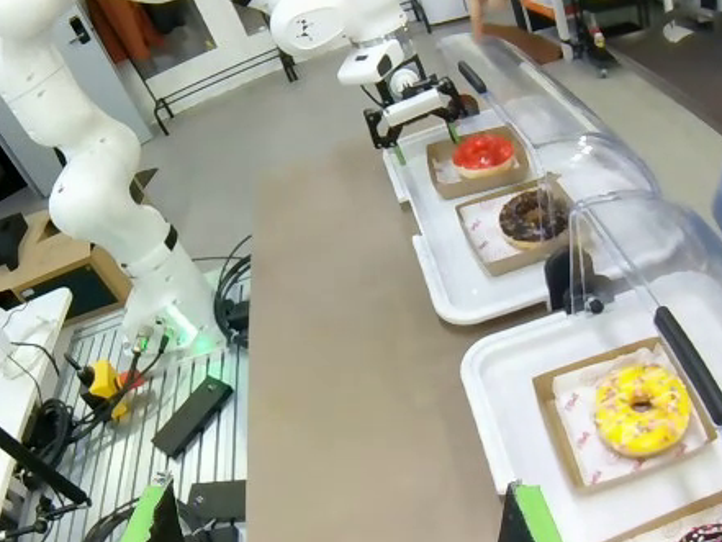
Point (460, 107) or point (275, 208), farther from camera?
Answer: Point (275, 208).
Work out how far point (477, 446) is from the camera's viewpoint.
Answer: 55.5 centimeters.
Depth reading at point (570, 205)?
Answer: 54.5 centimeters.
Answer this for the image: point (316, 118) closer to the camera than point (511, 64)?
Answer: Nope.
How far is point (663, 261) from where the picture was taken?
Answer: 49.7 centimeters.
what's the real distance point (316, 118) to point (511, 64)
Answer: 267.9 centimeters.
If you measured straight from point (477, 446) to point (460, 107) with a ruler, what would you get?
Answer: 47.3 centimeters.
